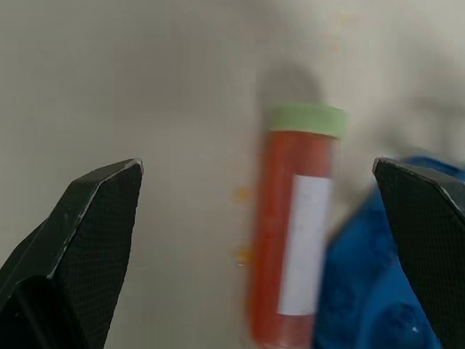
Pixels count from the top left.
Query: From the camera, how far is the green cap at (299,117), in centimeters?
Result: 15.4 centimeters
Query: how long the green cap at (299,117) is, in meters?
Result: 0.035 meters
